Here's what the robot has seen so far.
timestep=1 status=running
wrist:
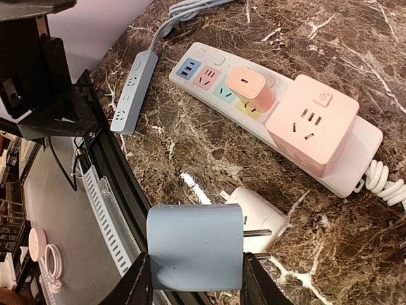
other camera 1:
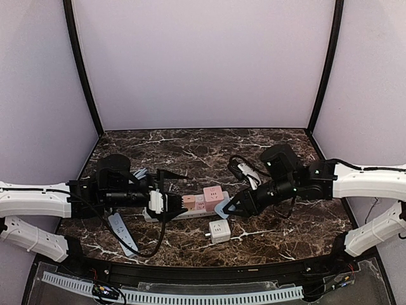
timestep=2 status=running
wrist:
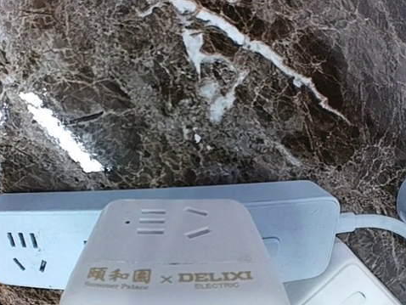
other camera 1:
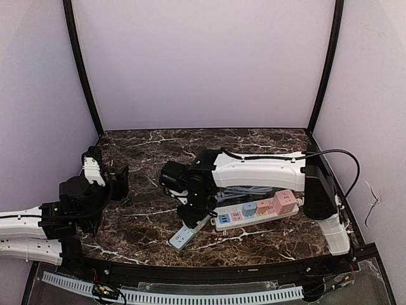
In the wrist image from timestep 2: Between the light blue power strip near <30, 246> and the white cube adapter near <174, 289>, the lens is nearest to the white cube adapter.
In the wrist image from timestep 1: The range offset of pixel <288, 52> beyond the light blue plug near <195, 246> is 7 inches.
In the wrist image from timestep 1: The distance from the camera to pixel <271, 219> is 7 inches.
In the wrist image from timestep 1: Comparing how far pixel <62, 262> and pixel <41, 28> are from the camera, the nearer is pixel <41, 28>.
